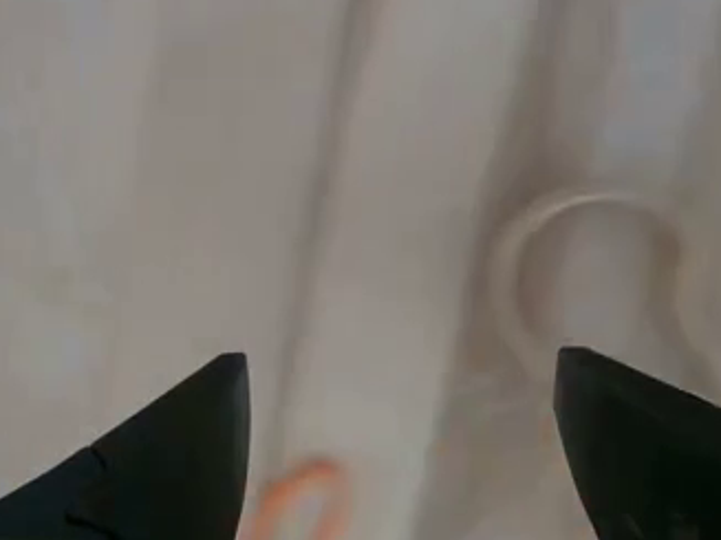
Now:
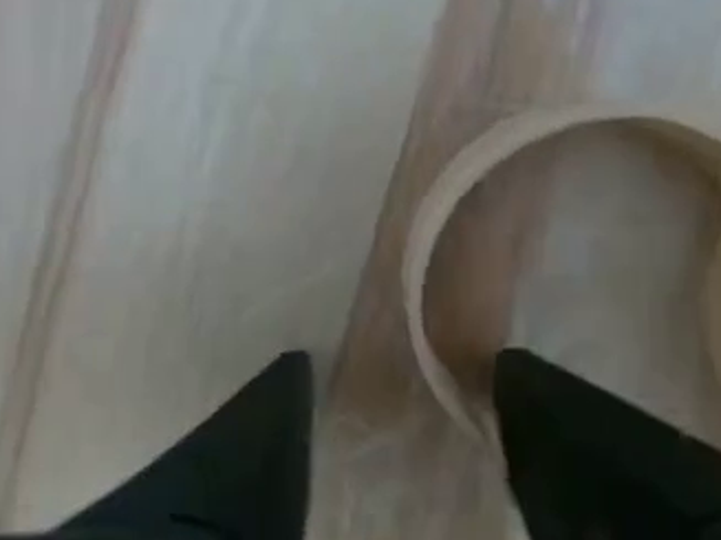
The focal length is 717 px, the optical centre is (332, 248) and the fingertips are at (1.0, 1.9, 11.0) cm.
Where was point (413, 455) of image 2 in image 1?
[505, 385]
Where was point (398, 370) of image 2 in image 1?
[492, 337]
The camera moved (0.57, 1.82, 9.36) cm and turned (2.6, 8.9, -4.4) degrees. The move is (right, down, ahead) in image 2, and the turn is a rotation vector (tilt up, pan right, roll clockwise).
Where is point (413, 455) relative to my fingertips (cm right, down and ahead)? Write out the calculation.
Match in image 1: (505, 385)
Lens distortion: too large to triangulate
Depth by eye ≈ 10.9 cm
Right of the camera = (x − centre x) × depth / focal length = (413 − 332) × 10.9 / 717 = 1.2 cm
Down from the camera = (y − centre y) × depth / focal length = (455 − 248) × 10.9 / 717 = 3.1 cm
From the fingertips = (right, down, depth) − fingertips = (1.2, 3.1, 10.9) − (1.0, 1.9, 11.0) = (0.2, 1.2, -0.1) cm
Between the fingers? maybe
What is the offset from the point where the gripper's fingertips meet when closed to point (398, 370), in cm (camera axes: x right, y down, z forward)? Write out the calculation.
Match in image 1: (492, 337)
Lens distortion: too large to triangulate
Depth by eye ≈ 10.7 cm
Right of the camera = (x − centre x) × depth / focal length = (398 − 332) × 10.7 / 717 = 1.0 cm
Down from the camera = (y − centre y) × depth / focal length = (370 − 248) × 10.7 / 717 = 1.8 cm
From the fingertips = (right, down, depth) − fingertips = (1.0, 1.8, 10.7) − (1.0, 1.9, 11.0) = (0.0, -0.1, -0.3) cm
Between the fingers? yes
